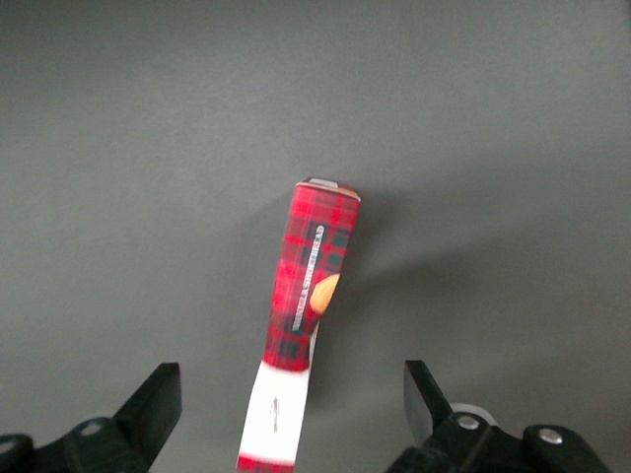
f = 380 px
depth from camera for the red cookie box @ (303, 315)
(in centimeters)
23.9 centimeters.
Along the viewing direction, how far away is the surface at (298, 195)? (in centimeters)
23.0 centimeters.
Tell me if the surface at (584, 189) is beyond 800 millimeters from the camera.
No.
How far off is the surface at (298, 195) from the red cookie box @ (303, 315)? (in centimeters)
7.5 centimeters.
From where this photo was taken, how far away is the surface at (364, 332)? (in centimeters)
35.2 centimeters.
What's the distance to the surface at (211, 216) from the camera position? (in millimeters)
333 millimeters.
